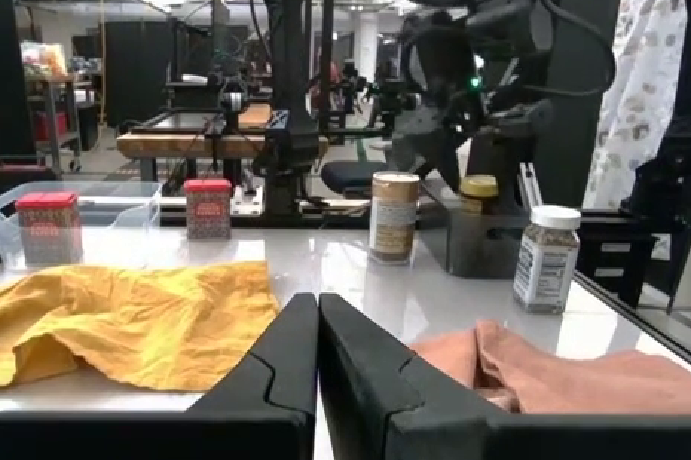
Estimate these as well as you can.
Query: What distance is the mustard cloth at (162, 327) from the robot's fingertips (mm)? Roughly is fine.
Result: 371 mm
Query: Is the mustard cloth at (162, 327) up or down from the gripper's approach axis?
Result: down
